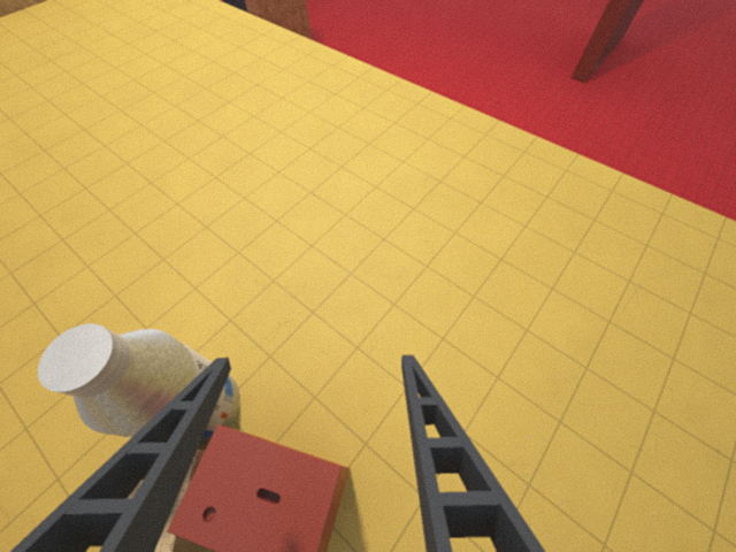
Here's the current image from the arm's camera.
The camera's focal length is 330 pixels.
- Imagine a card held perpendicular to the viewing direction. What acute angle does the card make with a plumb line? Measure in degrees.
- 60 deg.
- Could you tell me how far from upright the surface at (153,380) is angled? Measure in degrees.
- 30 deg.
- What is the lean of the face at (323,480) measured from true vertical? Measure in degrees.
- 90 deg.
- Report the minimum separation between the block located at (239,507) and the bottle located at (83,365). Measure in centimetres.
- 2 cm.
